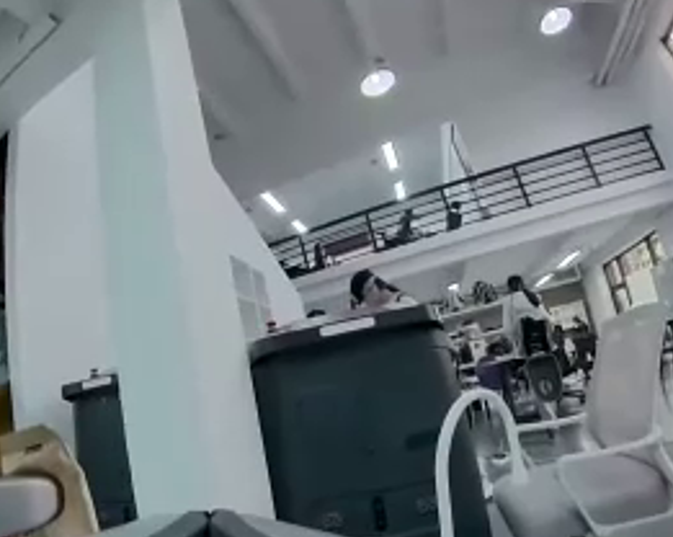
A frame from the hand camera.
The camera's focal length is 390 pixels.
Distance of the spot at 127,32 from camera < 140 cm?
yes
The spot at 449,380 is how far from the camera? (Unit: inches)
38 in from the camera.
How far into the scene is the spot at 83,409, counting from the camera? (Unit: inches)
41 in or so.
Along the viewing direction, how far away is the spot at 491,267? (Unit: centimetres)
The camera is 615 cm from the spot at 491,267.
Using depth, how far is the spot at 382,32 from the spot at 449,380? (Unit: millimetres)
approx 5751 mm
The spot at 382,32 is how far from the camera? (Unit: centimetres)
That's 542 cm.
